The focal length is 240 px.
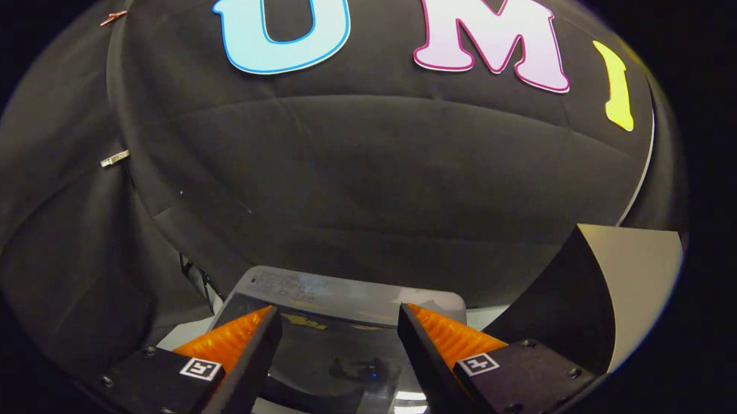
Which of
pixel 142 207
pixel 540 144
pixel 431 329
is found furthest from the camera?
pixel 142 207

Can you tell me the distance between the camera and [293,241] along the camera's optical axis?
691 mm

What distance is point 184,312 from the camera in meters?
0.911

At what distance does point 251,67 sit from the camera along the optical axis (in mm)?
389

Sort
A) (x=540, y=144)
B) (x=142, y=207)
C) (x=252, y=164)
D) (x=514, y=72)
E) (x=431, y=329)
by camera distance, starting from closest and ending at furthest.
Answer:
(x=431, y=329), (x=514, y=72), (x=540, y=144), (x=252, y=164), (x=142, y=207)

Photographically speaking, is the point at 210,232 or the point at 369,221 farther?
the point at 210,232

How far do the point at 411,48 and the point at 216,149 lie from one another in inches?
20.89

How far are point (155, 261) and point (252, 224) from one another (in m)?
0.563

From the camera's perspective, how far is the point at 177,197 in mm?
639

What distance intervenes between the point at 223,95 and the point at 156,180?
448 mm

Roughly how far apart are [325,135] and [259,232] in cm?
41.6

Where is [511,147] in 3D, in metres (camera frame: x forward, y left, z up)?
(0.437, -0.305, 0.145)

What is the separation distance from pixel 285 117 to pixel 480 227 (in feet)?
1.796

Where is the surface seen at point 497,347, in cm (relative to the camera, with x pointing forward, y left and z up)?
(8.3, -6.3, -7.3)

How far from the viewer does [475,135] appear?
439mm

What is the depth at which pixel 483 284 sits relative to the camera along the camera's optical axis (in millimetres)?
728

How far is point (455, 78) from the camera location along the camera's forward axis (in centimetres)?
37.9

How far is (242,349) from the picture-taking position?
0.082 metres

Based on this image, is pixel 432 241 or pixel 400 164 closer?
pixel 400 164

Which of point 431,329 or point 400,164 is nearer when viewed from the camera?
point 431,329

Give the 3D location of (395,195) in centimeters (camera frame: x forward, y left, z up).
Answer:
(54.9, -6.2, 3.1)

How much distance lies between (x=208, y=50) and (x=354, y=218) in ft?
2.014

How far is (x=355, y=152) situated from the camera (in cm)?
49.8
